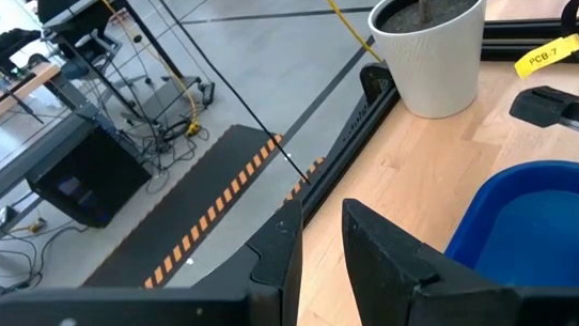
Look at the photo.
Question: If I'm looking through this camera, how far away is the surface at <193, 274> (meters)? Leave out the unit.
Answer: 1.58

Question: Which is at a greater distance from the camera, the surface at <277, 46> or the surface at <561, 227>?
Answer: surface at <277, 46>

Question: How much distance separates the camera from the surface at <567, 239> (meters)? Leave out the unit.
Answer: 0.29

